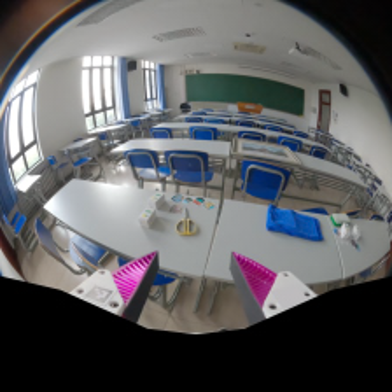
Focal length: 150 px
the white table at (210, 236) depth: 0.6 m.
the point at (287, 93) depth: 4.7 m.
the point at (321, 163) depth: 1.2 m.
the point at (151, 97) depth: 5.6 m.
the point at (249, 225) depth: 0.6 m.
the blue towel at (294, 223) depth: 0.5 m.
